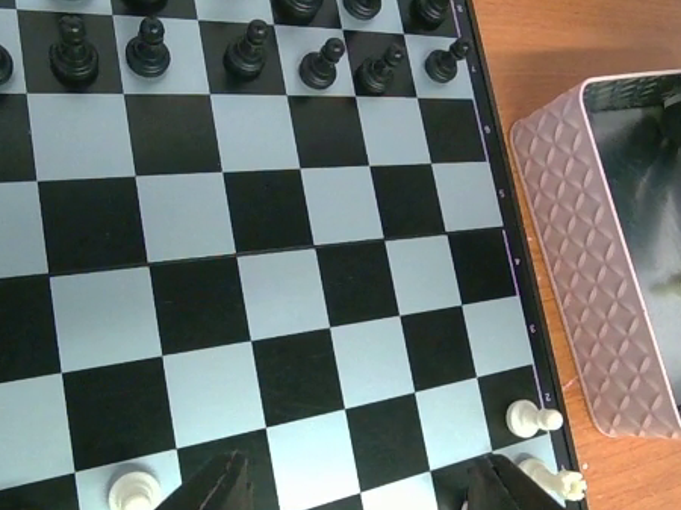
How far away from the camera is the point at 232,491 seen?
0.084 metres

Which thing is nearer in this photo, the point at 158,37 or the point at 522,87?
the point at 158,37

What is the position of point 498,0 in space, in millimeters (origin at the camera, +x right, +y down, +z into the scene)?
(88, -141, 329)

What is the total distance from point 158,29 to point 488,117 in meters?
0.157

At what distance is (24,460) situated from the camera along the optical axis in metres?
0.180

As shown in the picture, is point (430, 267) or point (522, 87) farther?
point (522, 87)

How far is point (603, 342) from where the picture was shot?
0.905 feet

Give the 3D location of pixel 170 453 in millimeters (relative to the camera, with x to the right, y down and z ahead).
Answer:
(-57, 66, 196)

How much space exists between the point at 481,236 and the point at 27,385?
189 millimetres

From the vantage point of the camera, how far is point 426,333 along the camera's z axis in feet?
0.805

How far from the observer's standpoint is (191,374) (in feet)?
0.672

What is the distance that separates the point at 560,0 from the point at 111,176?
280 mm

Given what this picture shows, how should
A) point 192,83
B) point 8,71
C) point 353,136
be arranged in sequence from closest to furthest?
point 8,71 → point 192,83 → point 353,136

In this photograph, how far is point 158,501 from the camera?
187mm

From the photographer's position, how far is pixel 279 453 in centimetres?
21.0

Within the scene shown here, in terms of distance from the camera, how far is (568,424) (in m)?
0.266

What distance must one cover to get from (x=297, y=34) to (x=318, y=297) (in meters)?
0.112

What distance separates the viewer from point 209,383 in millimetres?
207

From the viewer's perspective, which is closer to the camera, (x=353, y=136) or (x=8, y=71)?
(x=8, y=71)

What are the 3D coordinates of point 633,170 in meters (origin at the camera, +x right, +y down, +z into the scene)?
(0.170, -0.049, 0.340)

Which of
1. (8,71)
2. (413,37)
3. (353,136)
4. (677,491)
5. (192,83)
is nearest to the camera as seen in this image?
(8,71)

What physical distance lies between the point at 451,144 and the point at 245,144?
0.319 feet

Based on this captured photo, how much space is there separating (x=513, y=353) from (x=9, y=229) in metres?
0.204
